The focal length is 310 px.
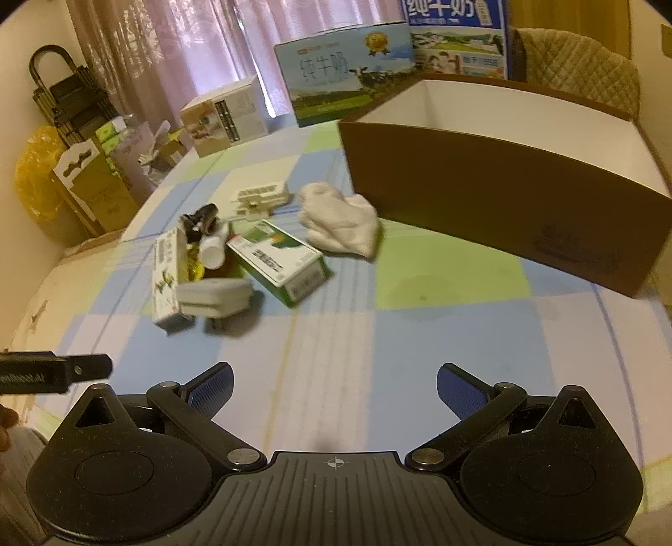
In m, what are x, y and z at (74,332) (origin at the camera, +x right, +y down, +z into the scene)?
(-0.407, 0.067, 0.359)

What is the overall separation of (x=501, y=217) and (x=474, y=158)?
0.207 ft

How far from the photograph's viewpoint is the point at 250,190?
42.6 centimetres

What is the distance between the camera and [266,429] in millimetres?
222

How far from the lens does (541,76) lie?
484mm

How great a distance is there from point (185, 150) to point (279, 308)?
108.2 centimetres

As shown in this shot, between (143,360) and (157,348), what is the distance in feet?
0.07

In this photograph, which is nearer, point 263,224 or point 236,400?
point 236,400

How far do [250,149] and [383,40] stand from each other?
1.181 ft

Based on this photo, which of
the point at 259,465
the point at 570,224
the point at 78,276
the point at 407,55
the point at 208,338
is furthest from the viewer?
the point at 78,276

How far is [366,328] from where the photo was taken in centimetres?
26.6

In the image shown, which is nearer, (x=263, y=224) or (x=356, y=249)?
(x=356, y=249)

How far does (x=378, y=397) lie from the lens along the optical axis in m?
0.22

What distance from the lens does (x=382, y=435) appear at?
0.20m

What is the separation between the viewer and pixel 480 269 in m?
0.28

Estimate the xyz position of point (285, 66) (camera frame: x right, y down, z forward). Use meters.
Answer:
(-0.101, -0.447, 0.507)

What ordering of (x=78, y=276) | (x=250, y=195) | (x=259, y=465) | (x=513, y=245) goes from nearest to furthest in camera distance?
1. (x=259, y=465)
2. (x=513, y=245)
3. (x=250, y=195)
4. (x=78, y=276)

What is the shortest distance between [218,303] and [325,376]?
0.11 m

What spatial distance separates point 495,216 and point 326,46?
48.9cm

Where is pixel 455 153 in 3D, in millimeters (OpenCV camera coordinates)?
(103, -117, 239)

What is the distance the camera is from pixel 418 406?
210 mm

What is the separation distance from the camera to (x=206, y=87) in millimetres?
1325
